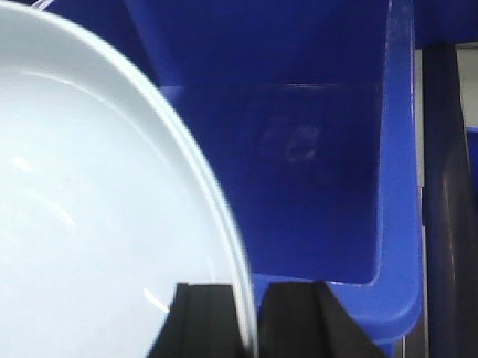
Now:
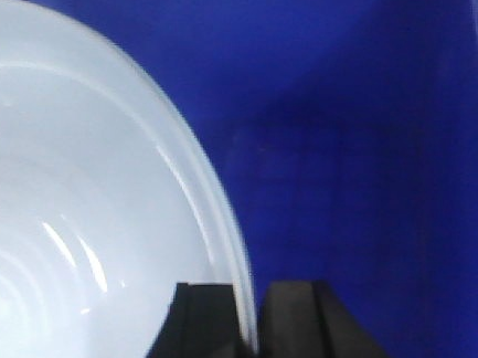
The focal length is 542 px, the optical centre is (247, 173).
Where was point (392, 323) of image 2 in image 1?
[349, 172]
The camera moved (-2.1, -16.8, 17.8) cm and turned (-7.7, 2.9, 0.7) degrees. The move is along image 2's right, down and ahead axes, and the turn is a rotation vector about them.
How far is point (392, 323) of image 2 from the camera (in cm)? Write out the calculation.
In image 1: (349, 172)
Lens distortion: small
Without the rotation = (349, 172) rotated by (7.7, -2.9, -0.7) degrees = (321, 98)
Shift in y = 98 - 323 = -225 px
Pixels from centre = 98 - 173 = -75 px
Depth = (focal length * move down - pixels from centre * move ahead) / shift = (542 * (-16.8) - (-75) * 17.8) / (-225) = (-9105.6 - (-1335)) / (-225) = -7770.6 / (-225) = 34.5 cm
